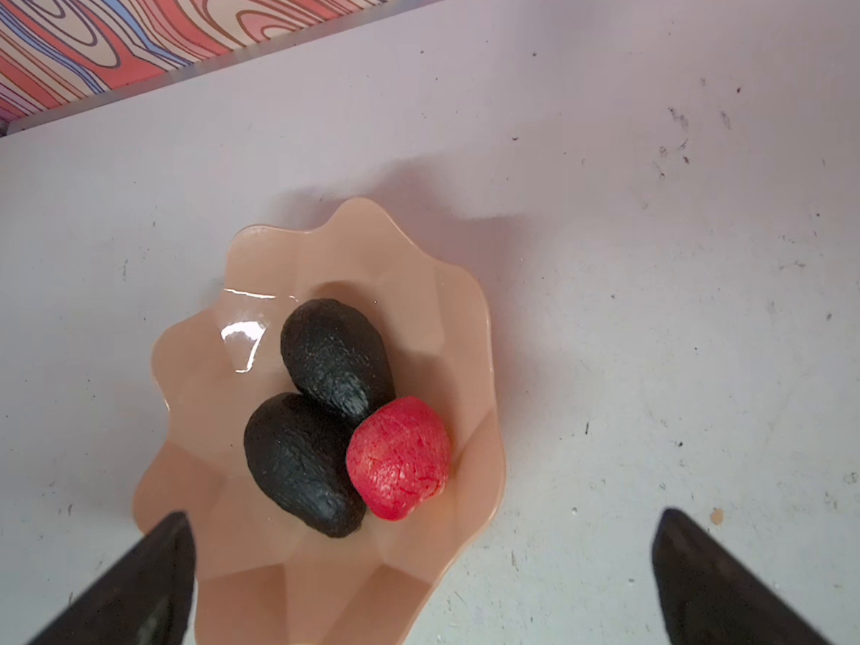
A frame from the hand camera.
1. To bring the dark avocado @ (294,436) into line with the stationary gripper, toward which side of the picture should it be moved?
right
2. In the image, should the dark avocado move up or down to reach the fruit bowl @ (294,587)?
down
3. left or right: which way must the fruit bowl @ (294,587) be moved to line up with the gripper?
right
